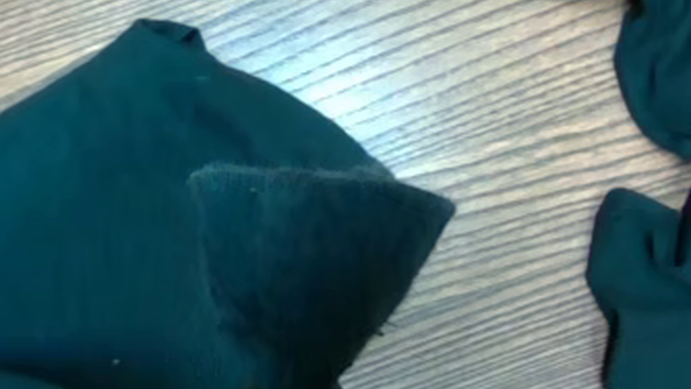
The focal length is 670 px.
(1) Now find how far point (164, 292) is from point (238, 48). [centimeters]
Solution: 14.0 cm.
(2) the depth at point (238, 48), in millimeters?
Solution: 370 mm.
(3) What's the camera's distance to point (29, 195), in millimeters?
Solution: 350 mm.
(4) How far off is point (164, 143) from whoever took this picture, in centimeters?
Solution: 35.5 cm.
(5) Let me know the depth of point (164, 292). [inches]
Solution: 13.6 in.
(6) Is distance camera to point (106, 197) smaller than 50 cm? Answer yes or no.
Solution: Yes.
